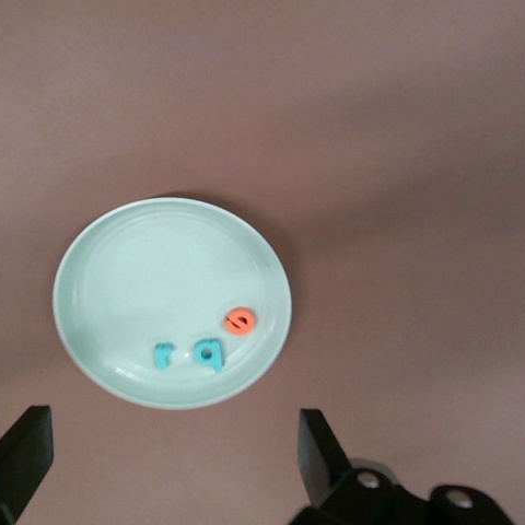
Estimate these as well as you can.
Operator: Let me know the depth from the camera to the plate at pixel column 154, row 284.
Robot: About 36.9 cm.
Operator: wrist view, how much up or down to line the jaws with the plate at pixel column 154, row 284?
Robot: About 1.8 cm up.
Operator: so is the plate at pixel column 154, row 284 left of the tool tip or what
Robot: yes
